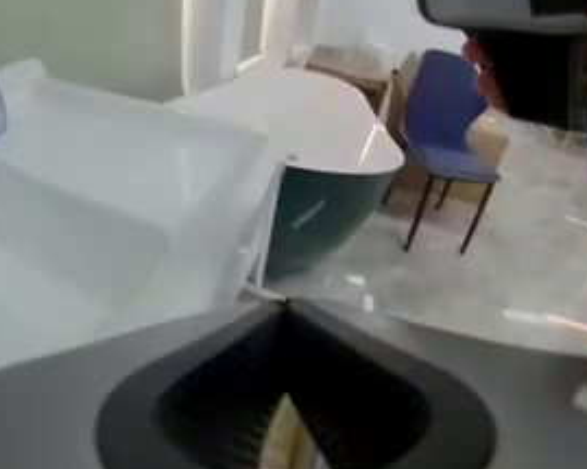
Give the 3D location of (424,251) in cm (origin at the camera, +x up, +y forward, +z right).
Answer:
(-9.8, 156.2, 62.2)

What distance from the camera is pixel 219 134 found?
1.439 feet

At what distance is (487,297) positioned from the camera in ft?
4.60

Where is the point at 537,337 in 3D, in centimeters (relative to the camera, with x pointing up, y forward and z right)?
(-48.2, 126.9, 102.2)

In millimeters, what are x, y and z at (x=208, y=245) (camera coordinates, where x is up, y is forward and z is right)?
(-11, 290, -75)

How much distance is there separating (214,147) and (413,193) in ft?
5.57

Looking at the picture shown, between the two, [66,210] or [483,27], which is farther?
[66,210]

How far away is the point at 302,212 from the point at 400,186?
4.429 ft

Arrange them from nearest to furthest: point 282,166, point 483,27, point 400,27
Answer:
point 483,27 < point 282,166 < point 400,27

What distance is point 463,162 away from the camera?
136.5 centimetres

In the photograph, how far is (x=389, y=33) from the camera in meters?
3.60

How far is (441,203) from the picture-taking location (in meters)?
1.83

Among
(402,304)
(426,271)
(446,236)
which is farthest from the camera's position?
(446,236)

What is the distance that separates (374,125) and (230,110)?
1.848 feet

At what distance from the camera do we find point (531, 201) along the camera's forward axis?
6.829 ft

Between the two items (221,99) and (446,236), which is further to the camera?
(446,236)

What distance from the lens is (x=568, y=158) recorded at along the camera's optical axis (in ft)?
9.46

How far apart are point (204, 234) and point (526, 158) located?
10.885 feet

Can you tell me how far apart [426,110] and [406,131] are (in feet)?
0.47

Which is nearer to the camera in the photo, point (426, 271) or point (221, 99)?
point (221, 99)

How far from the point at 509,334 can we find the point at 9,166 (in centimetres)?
163.0

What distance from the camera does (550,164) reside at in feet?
8.75

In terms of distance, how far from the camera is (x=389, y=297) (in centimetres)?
132.8
